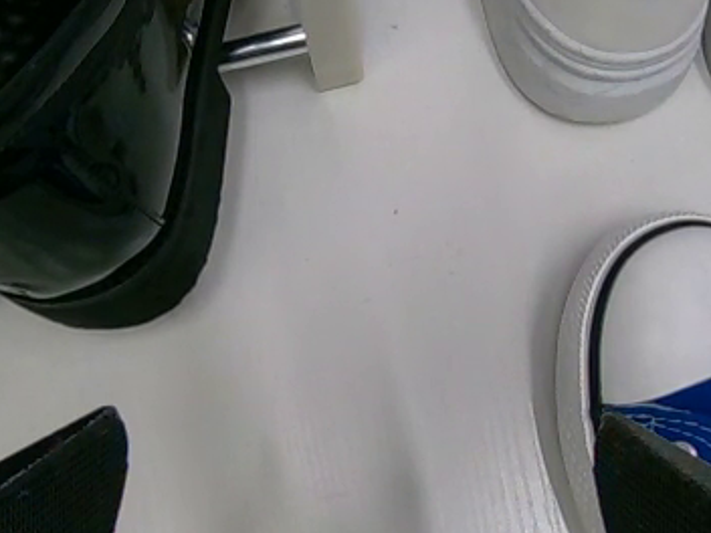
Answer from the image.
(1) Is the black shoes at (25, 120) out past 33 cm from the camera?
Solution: nope
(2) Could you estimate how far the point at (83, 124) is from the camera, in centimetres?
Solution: 18.2
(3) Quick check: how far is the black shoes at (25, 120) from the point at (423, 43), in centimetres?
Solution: 17.6
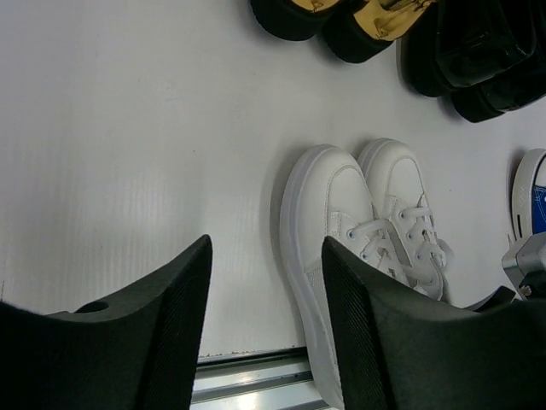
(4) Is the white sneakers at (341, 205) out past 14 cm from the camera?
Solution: yep
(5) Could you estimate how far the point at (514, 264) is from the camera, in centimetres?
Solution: 19.8
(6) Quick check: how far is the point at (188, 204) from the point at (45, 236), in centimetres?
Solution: 9.9
